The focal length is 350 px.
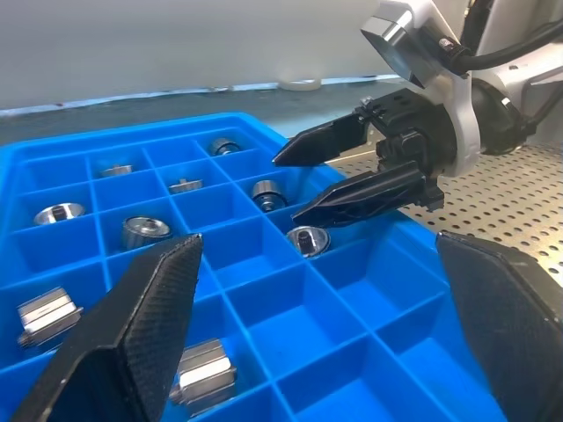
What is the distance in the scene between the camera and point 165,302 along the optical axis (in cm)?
7.5

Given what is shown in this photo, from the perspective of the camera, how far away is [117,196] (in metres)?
0.287

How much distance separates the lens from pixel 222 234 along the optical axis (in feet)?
0.760

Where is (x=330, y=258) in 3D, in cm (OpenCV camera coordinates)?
(2.9, 2.8, 21.1)

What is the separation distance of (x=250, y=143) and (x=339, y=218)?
0.623ft

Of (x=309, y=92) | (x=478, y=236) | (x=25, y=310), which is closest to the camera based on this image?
(x=25, y=310)

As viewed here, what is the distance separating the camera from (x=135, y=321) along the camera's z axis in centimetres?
6.3

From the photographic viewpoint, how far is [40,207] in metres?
0.262

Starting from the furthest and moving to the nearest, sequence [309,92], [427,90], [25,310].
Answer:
[309,92] > [427,90] > [25,310]

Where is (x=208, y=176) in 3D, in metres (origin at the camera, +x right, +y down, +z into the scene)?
(-0.069, -0.034, 0.319)

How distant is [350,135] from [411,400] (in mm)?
174

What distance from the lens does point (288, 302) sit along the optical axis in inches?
8.15

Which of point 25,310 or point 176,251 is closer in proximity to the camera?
point 176,251

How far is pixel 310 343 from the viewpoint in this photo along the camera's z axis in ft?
0.627

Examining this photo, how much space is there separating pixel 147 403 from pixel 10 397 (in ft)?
0.389

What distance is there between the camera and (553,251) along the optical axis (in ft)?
0.904

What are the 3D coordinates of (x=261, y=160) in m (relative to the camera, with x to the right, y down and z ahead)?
(-0.020, -0.052, 0.338)

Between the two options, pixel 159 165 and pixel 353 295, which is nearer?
pixel 353 295

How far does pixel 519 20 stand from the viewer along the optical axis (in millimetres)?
916

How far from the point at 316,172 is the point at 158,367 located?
0.213 meters

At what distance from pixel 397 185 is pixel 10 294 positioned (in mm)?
215

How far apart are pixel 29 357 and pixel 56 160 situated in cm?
19.4
